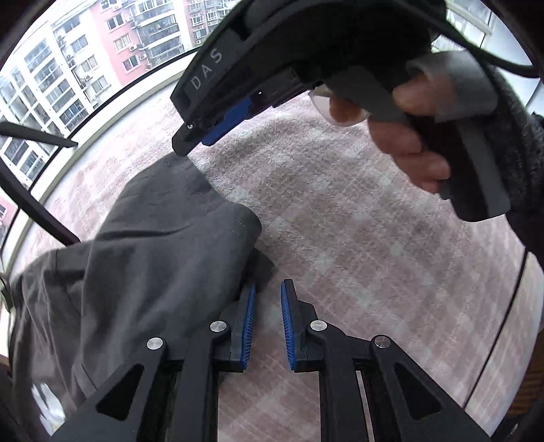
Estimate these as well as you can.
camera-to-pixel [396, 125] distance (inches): 3
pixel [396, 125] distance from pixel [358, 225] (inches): 4
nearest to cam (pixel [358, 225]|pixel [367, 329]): pixel [367, 329]
